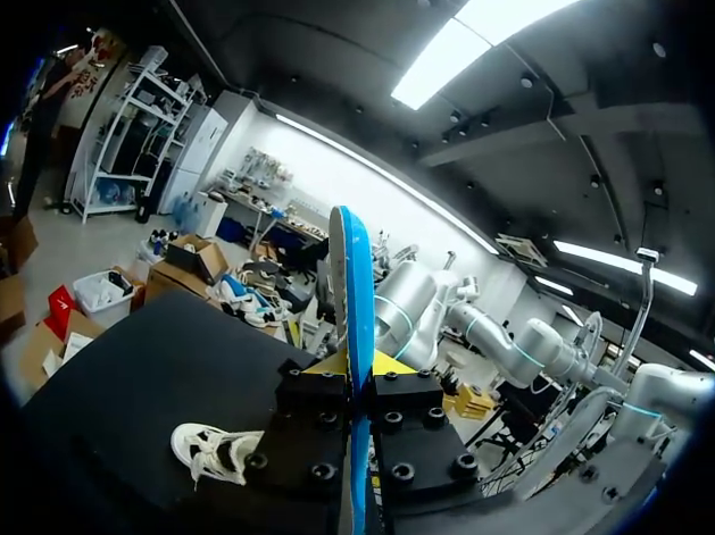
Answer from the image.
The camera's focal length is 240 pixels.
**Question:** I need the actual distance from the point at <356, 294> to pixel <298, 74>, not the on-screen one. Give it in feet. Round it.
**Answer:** 16

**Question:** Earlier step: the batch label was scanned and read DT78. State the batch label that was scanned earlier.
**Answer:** DT78

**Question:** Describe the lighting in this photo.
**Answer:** Bright ceiling lights illuminate the room, while the dark ceiling and the corners of the frame stay dim.

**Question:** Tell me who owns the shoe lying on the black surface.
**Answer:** Can't tell from the photo

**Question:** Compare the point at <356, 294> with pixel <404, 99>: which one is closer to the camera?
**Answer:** point at <356, 294>

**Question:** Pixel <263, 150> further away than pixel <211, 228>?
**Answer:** Yes.

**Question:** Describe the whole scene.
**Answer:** A wide-angle, tilted view shows a cluttered workshop or lab with robot arms on the right and shelves, boxes and a workbench on the left and in the back. In the foreground, a black gripper holds a thin, flat blue item upright. A white and black shoe lies on a dark surface nearby.

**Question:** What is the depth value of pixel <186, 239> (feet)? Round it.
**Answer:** 4

